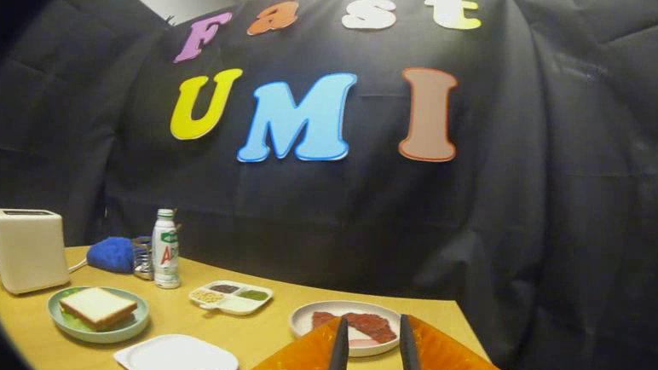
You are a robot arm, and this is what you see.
Operator: please estimate depth for the round white plate @ <303, 317>
Use millimetres. Reply in plain English.
Robot: Somewhere near 462 millimeters.
Operator: Find the distance between the small white divided dish @ <231, 297> and the camera. Use millimetres. Reply in plain English.
Robot: I'd say 527 millimeters.
Operator: distance from camera to the light wooden desk @ <266, 335>? Use millimetres. Reply in plain English.
Robot: I'd say 403 millimeters.
